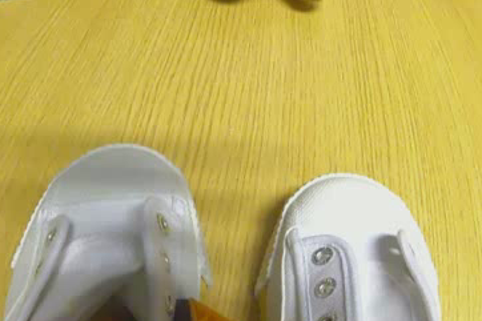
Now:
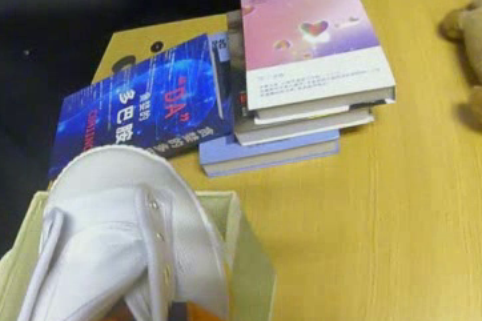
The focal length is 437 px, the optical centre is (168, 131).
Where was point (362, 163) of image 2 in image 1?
[51, 8]
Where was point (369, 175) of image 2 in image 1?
[48, 18]
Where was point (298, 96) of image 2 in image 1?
out of view
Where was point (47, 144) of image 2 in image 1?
out of view
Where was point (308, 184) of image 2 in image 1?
out of view
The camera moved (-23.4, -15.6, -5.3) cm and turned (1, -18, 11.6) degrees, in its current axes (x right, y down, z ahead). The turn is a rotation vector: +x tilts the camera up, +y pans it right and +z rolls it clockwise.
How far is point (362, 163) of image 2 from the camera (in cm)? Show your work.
Same point in image 1: (51, 8)
Lens distortion: too large to triangulate
Depth by eye ≈ 46.7 cm
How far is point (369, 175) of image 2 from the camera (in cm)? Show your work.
Same point in image 1: (48, 18)
Lens distortion: too large to triangulate
Depth by eye ≈ 45.4 cm
